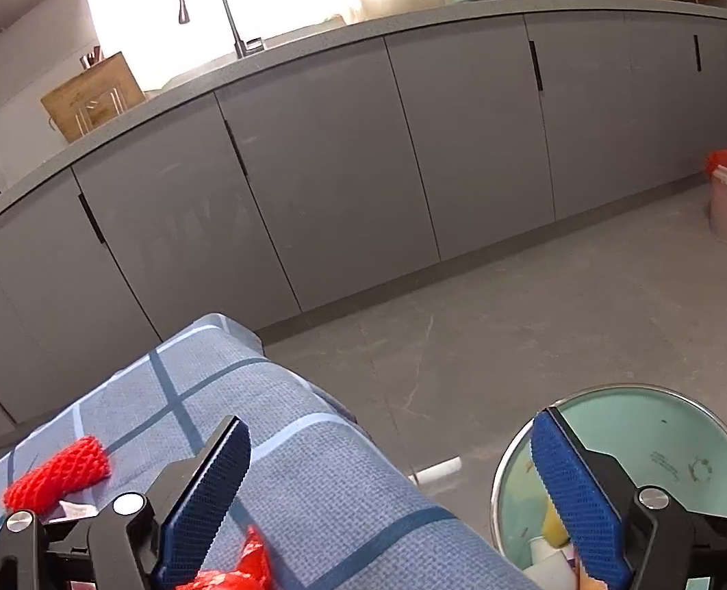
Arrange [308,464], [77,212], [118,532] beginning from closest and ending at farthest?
[118,532] < [308,464] < [77,212]

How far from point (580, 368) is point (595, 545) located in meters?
0.883

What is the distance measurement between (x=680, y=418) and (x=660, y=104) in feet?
4.407

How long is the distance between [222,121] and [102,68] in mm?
688

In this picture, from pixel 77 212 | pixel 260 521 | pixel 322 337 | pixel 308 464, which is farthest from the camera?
pixel 322 337

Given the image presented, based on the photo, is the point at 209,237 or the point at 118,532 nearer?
the point at 118,532

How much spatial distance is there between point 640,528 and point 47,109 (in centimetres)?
170.7

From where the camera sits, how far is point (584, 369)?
0.826 metres

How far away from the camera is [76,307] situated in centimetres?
103.1

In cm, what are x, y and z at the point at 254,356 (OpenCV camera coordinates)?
(-9.6, 5.4, 36.2)

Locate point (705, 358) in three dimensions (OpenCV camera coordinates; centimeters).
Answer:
(75.9, 13.9, 70.9)

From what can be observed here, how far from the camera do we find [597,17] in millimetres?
920

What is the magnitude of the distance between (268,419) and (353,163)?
2.831 feet

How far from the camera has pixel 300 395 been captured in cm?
29.5

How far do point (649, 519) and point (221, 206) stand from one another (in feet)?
3.509

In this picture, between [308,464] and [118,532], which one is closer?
[118,532]

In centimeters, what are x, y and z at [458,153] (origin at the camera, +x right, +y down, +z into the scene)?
(25.0, -38.0, 107.0)

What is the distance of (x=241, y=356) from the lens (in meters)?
0.359

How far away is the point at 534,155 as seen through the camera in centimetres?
111.1

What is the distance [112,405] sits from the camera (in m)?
0.341

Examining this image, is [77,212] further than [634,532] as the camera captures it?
Yes

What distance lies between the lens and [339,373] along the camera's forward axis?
1063 mm

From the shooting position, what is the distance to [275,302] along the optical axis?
1170 mm
